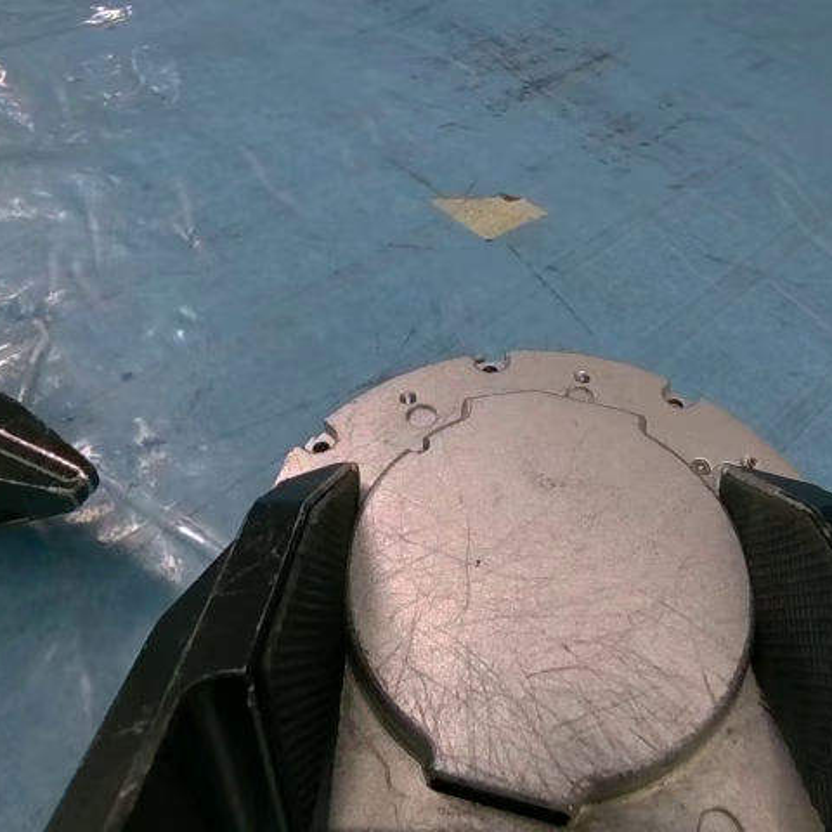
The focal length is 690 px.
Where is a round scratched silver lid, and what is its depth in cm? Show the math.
Location: (552, 588)
Opposite edges: (354, 646), (720, 506)
Size in the image = √((720 - 354)² + (646 - 506)²) = 392 px
Actual size ≈ 5.5 cm
Distance = focal length · actual size / size in the image = 690 · 5.5 / 392 = 9.7 cm
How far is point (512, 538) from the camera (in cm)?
9.5
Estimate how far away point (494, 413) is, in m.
0.111
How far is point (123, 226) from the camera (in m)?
0.211
